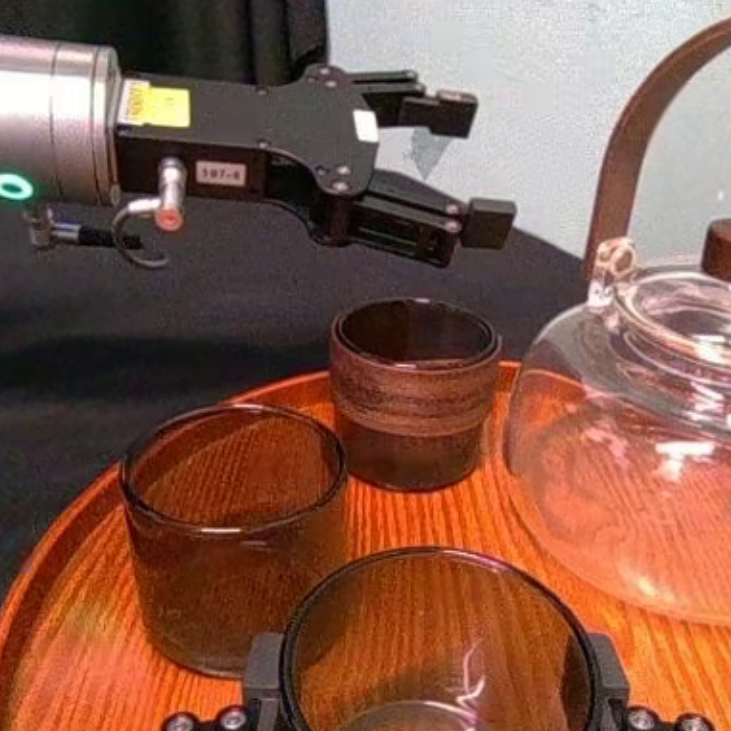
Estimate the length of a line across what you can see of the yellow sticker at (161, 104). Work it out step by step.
Physical size ≈ 2.5 cm
Edge pixels: (122, 102), (191, 107)
Size in the image = √((191 − 122)² + (107 − 102)²) = 69 px
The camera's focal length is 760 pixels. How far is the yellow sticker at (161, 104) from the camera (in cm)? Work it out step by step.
Depth = focal length × physical size ÷ size in the image = 760 × 2.5 ÷ 69 = 27.5 cm
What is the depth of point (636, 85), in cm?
53.9
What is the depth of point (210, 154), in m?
0.286
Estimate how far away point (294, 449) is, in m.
0.260
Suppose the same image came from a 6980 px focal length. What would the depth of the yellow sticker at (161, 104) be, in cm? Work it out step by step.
Depth = focal length × physical size ÷ size in the image = 6980 × 2.5 ÷ 69 = 252.9 cm
